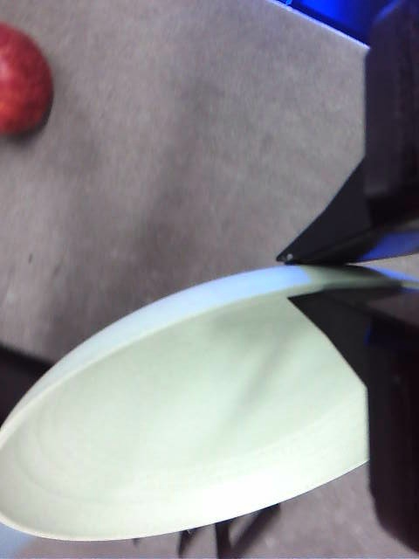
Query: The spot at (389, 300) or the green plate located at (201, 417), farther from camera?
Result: green plate located at (201, 417)
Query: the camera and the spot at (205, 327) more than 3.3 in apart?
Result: Yes.
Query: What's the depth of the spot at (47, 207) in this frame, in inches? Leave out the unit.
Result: 13
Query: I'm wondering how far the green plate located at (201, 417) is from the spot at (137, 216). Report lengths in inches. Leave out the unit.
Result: 7
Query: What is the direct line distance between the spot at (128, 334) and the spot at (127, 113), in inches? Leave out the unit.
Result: 10
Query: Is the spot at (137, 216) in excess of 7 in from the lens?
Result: Yes.
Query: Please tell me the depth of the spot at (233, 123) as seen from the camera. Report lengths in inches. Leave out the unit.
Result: 12
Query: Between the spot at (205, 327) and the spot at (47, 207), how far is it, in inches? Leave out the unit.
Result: 9
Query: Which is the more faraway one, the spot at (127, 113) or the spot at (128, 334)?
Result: spot at (127, 113)
